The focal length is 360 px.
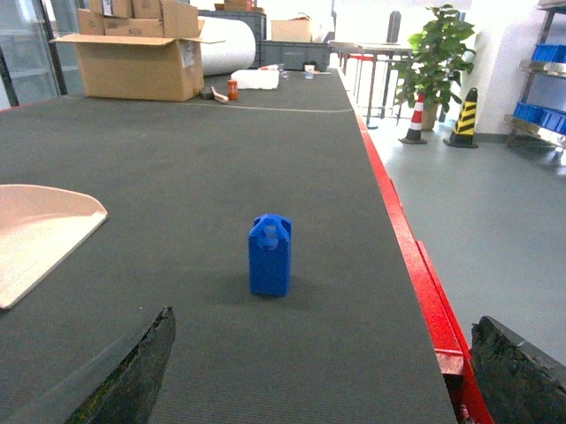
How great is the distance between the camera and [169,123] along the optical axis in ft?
3.953

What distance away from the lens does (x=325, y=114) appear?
1409 millimetres

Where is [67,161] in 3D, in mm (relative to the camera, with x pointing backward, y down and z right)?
(-848, -146, -537)

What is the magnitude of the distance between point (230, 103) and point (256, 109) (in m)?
0.186

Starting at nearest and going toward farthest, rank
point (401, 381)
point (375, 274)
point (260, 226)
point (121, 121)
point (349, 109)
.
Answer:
point (401, 381)
point (260, 226)
point (375, 274)
point (121, 121)
point (349, 109)

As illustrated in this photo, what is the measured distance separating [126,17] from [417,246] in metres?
1.608

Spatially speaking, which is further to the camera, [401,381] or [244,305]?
[244,305]

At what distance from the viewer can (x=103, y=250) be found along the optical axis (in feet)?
1.689

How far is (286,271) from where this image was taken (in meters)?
0.416

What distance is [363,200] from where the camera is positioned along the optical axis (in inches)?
27.79

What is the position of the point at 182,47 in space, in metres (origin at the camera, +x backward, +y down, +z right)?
(-1.486, -0.739, -0.455)

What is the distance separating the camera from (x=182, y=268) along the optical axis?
0.479 meters

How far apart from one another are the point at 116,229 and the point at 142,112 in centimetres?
91.8

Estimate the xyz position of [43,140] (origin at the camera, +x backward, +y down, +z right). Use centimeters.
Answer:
(-98.2, -22.7, -68.9)

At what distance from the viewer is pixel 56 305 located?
409mm

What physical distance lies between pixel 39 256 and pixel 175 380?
1.023ft

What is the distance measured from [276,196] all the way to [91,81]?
1.340m

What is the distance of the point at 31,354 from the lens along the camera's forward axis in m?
0.349

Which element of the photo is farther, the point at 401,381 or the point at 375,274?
the point at 375,274

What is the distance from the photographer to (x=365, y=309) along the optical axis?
417mm

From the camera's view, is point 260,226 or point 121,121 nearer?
point 260,226

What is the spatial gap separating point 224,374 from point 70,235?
1.175ft

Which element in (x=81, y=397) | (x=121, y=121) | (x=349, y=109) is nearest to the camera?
(x=81, y=397)
